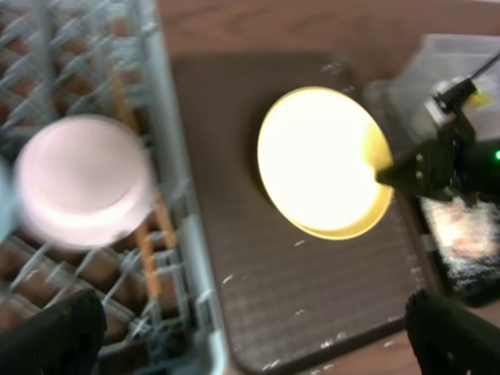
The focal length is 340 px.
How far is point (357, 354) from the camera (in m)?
0.40
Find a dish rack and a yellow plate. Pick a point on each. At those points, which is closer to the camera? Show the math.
Dish rack: pixel (23, 61), depth ~ 36.2 cm
Yellow plate: pixel (324, 151), depth ~ 46.7 cm
Compare the depths: 36.2 < 46.7
Closer: dish rack
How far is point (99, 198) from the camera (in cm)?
27.3
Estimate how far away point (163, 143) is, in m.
0.33
